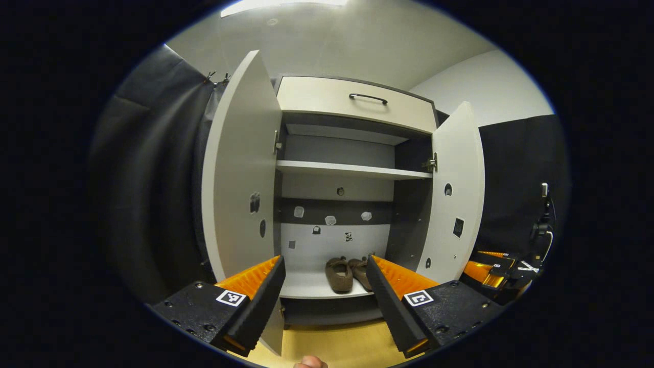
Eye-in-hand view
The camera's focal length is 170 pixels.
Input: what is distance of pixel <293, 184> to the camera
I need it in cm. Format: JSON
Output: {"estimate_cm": 59.0}
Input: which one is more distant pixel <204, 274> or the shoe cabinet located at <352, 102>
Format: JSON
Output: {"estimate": "pixel <204, 274>"}
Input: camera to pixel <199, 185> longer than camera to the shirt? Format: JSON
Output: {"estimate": null}
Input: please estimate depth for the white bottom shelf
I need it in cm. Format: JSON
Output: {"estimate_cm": 43.6}
